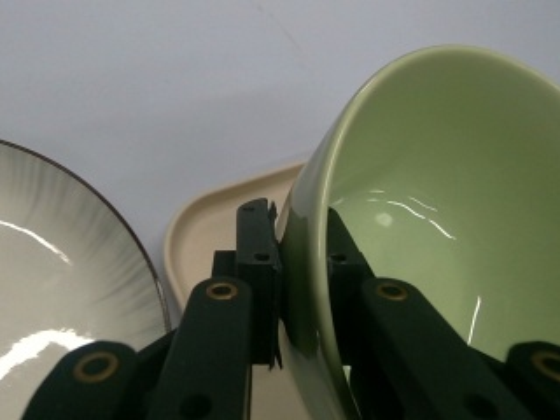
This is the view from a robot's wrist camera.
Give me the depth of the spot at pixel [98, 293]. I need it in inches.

Somewhere near 5.9 in.

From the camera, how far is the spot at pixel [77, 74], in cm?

It's roughly 19.7 cm from the lens.

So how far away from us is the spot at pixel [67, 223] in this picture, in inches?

6.0 in, roughly.

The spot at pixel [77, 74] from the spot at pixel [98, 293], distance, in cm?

About 12.5 cm, straight-line.

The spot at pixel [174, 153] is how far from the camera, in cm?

Close to 19.8 cm.

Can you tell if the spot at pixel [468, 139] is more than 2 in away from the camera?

yes

